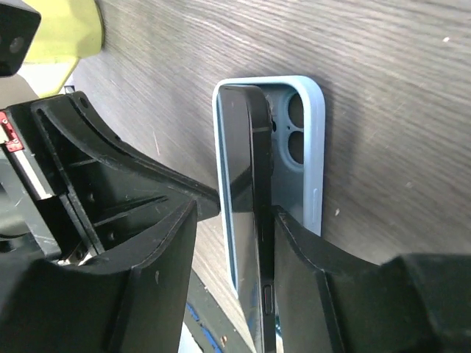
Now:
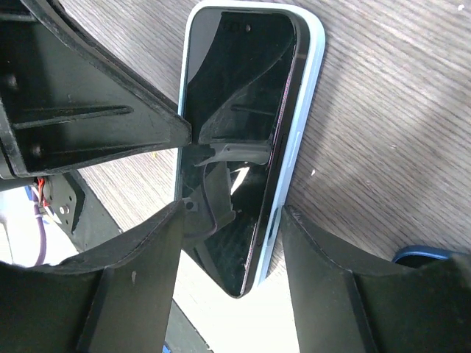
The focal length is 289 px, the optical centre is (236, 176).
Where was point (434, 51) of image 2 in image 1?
[429, 85]
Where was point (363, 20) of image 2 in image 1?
[354, 64]
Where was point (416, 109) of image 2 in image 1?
[425, 145]
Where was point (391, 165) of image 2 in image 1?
[410, 203]
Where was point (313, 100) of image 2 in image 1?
[325, 143]
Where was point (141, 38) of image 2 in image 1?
[184, 101]
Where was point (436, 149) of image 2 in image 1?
[455, 186]
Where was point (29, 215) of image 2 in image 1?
hidden
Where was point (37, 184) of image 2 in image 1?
hidden
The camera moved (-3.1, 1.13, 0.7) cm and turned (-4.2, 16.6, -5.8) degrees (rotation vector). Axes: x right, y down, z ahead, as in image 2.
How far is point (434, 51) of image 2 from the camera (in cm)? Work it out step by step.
Match in image 1: (429, 85)
Lens distortion: small
Corrected for the turn = (429, 85) rotated by (4.2, -16.6, 5.8) degrees = (336, 89)
Disparity in x = 336 - 434 = -98 px
Pixels from centre = 336 - 236 = 100 px
Depth = (focal length * move right - pixels from centre * move ahead) / disparity = (289 * (-3.1) - 100 * 0.7) / (-98) = (-895.9 - 70) / (-98) = -965.9 / (-98) = 9.9 cm
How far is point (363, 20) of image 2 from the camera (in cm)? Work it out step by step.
Match in image 1: (354, 64)
Lens distortion: small
Corrected for the turn = (354, 64) rotated by (4.2, -16.6, 5.8) degrees = (277, 56)
Disparity in x = 277 - 363 = -86 px
Pixels from centre = 277 - 236 = 41 px
Depth = (focal length * move right - pixels from centre * move ahead) / disparity = (289 * (-3.1) - 41 * 0.7) / (-86) = (-895.9 - 28.7) / (-86) = -924.6 / (-86) = 10.8 cm
